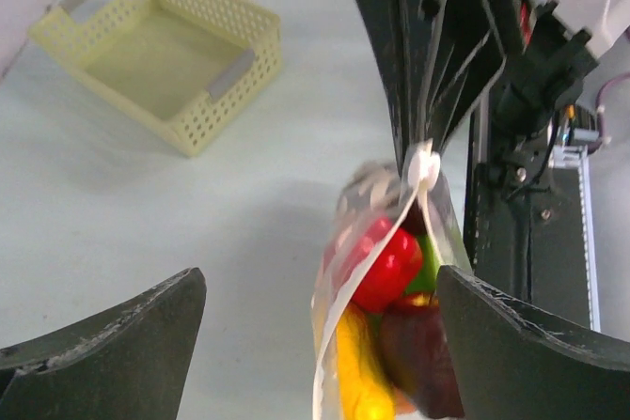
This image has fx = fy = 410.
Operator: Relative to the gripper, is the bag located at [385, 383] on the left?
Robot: no
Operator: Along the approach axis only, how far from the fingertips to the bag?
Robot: approximately 1 centimetre
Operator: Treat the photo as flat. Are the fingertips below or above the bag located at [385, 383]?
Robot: above
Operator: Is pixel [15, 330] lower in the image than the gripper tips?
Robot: yes
